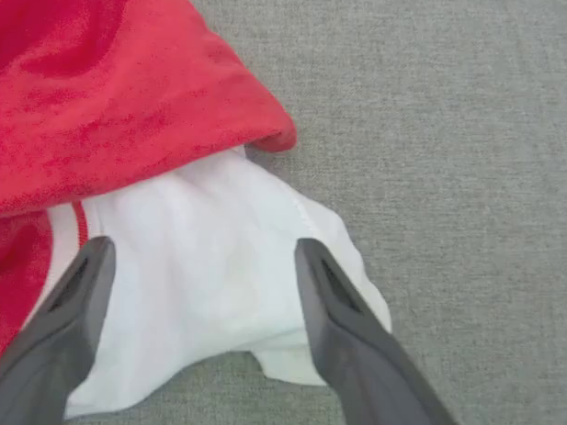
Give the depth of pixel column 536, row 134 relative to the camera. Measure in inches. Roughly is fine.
around 8 inches
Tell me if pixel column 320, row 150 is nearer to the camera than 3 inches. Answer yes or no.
no
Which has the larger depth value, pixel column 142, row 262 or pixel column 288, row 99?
pixel column 288, row 99
